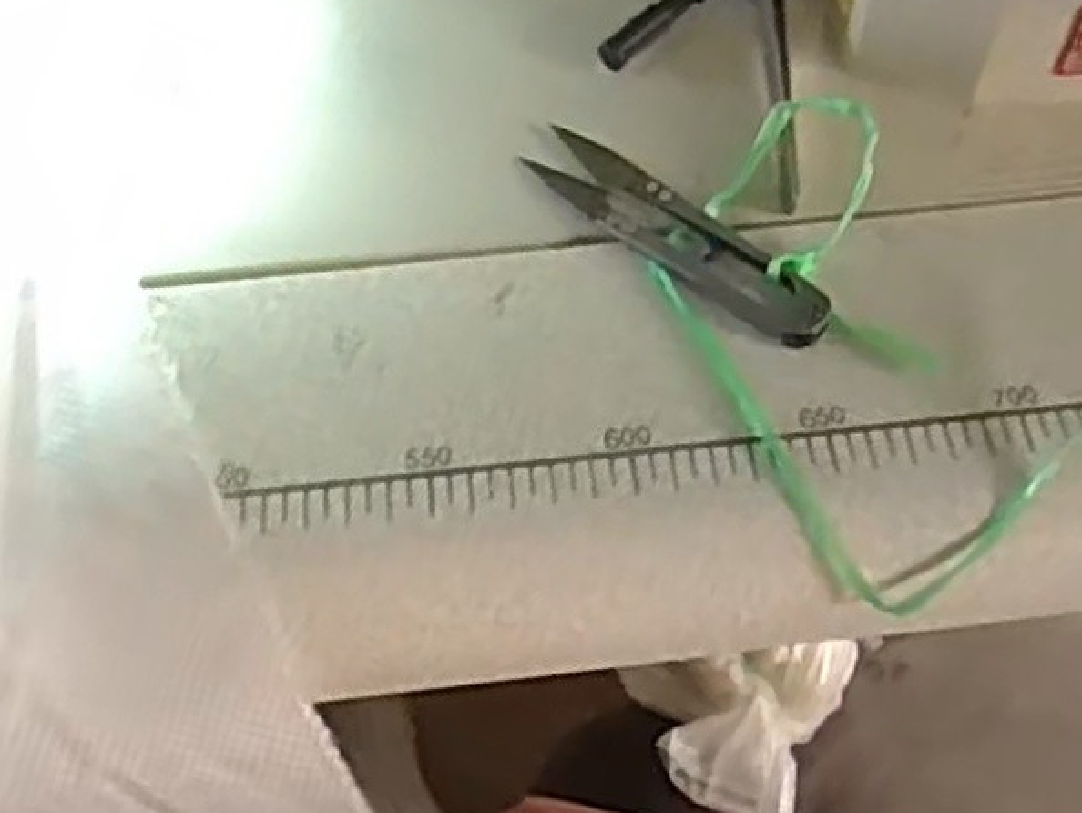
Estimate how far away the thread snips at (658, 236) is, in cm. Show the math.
Endpoints: (550, 128), (832, 318)
Real size ~ 9.3 cm
Size in the image = sqrt((832 - 550)**2 + (318 - 128)**2) = 340 px
Focal length ~ 1360 px
Distance = focal length * real size / size in the image = 1360 * 9.3 / 340 = 37.2 cm
